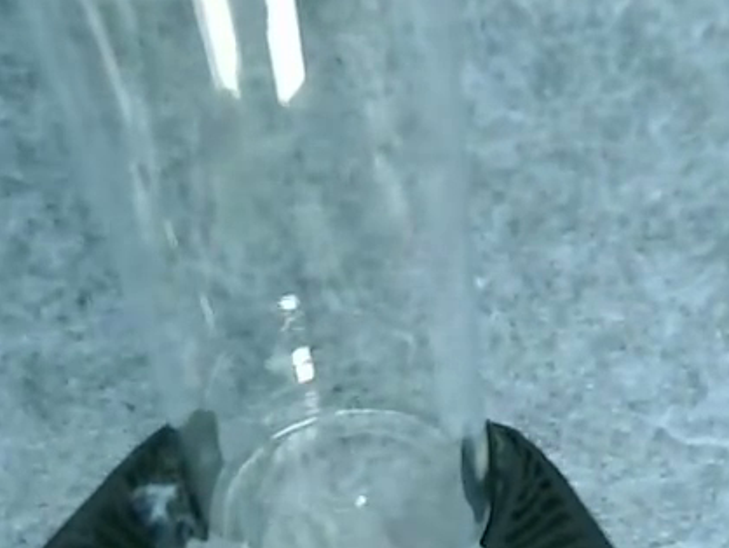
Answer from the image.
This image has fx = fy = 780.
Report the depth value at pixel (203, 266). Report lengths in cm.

11.7 cm.

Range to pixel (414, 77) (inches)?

4.5 in.

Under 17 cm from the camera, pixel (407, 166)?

Yes.

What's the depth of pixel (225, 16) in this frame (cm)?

11.1 cm.

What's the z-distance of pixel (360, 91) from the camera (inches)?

4.5 in.

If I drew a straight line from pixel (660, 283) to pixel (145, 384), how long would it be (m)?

0.084 m.

